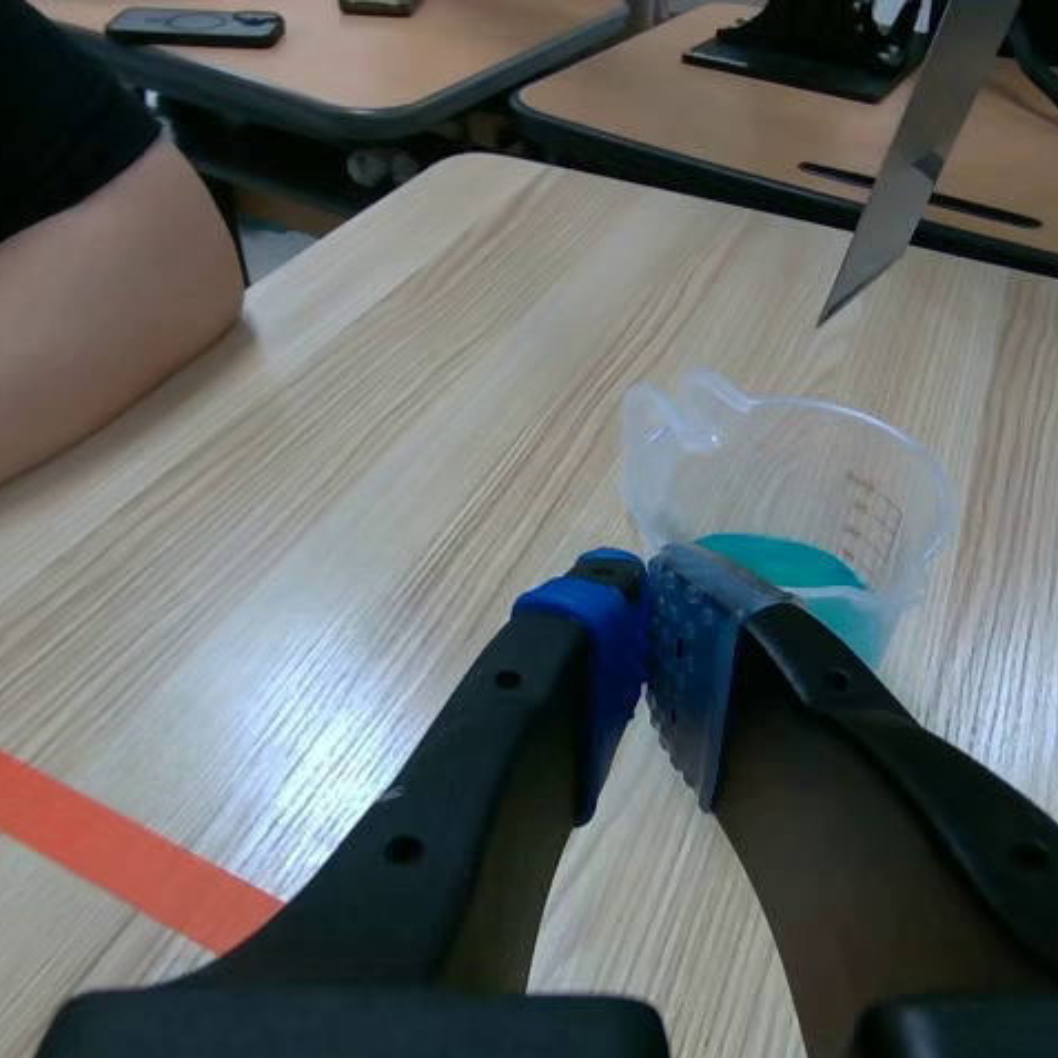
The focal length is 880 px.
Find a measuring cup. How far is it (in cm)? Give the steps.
Position in the image: (819, 497)
Endpoints: (624, 412), (925, 569)
Size in pixels = √((925 - 624)² + (569 - 412)²) = 339 px
Actual size ≈ 11.5 cm
Distance = focal length · actual size / size in pixels = 880 · 11.5 / 339 = 29.9 cm
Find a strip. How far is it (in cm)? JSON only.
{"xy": [98, 843], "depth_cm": 26.6}
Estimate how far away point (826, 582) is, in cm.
30.3
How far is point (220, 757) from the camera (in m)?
0.29
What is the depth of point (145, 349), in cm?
41.2
